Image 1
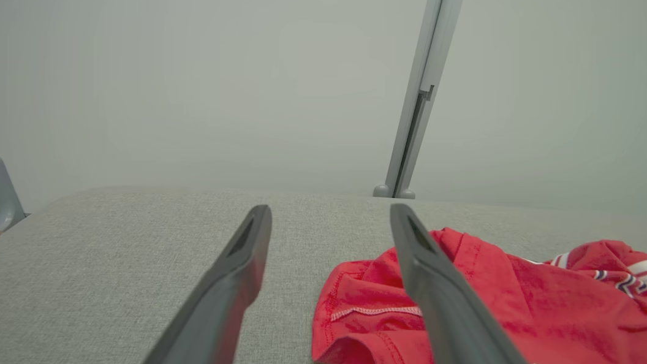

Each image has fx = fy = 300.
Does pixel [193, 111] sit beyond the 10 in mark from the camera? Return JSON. {"result": true}
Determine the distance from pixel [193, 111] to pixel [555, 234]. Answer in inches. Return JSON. {"result_in": 28.7}
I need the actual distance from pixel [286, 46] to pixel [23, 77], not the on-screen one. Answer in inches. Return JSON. {"result_in": 22.4}
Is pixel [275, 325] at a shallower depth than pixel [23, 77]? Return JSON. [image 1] {"result": true}
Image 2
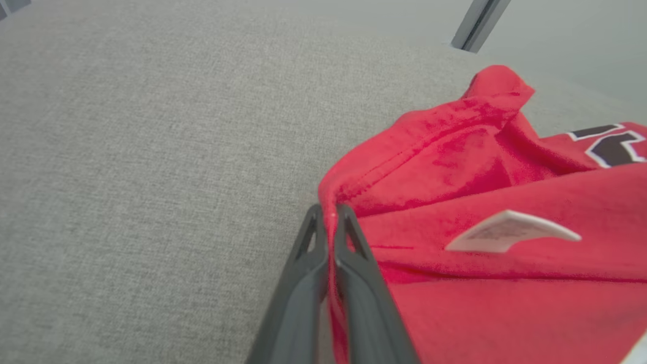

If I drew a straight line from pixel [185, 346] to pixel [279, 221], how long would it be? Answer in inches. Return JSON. {"result_in": 2.8}
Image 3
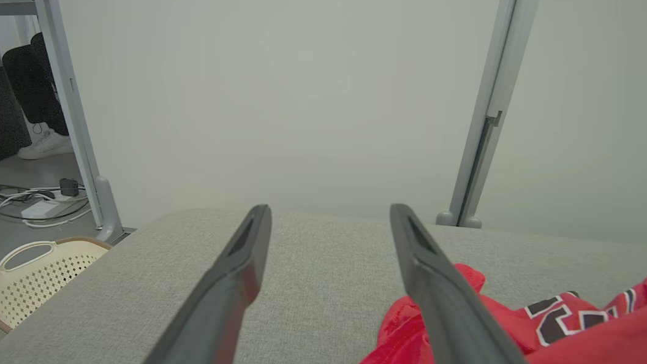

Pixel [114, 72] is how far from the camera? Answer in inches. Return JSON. {"result_in": 29.4}
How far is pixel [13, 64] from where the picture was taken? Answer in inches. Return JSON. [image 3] {"result_in": 52.3}
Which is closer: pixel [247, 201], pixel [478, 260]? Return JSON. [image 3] {"result": "pixel [478, 260]"}
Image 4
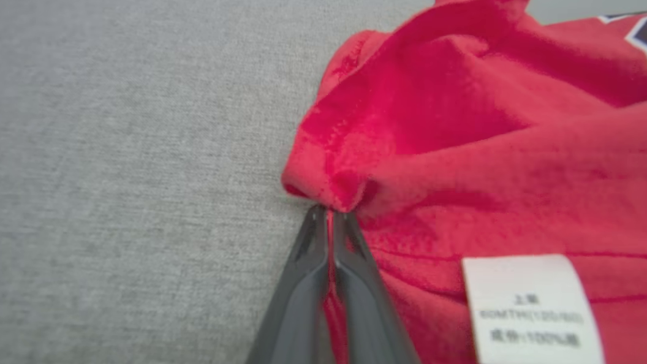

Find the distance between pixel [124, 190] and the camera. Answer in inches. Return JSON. {"result_in": 4.0}
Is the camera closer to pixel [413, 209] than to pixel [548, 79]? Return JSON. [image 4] {"result": true}
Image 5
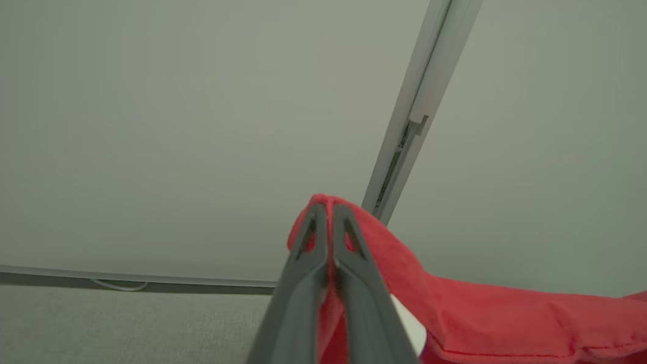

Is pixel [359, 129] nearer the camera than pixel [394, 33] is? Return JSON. {"result": false}
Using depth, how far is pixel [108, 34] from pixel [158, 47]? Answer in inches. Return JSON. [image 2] {"result_in": 1.8}
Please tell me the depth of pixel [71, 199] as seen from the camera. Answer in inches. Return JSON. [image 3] {"result_in": 45.9}
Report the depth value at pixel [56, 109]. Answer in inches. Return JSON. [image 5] {"result_in": 14.6}
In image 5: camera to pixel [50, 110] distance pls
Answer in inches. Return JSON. {"result_in": 14.6}
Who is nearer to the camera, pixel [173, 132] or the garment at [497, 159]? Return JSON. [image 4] {"result": "garment at [497, 159]"}
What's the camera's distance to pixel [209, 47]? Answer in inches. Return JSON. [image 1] {"result_in": 25.0}
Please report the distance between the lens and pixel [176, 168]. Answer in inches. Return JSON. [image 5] {"result_in": 17.0}
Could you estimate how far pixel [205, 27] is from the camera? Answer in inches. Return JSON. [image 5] {"result_in": 13.5}
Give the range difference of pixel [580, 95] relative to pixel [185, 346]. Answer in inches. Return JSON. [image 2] {"result_in": 8.3}
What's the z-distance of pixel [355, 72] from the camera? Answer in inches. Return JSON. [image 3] {"result_in": 26.4}
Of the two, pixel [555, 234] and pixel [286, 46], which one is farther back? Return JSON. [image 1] {"result": "pixel [286, 46]"}
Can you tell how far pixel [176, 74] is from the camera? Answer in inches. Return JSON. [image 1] {"result_in": 25.8}
